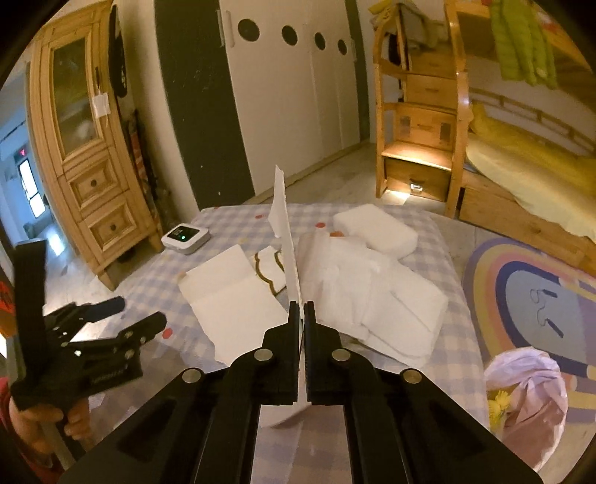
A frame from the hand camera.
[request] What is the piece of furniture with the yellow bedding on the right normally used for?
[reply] Sleeping
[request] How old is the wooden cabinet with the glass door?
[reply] I can't tell the cabinet's age from this photo.
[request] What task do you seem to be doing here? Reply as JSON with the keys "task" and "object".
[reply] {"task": "picking up or handling a thin white item above a table", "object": "thin white sheet-like item"}
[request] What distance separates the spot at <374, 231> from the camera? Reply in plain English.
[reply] The spot at <374, 231> sits 271 millimetres from the camera.
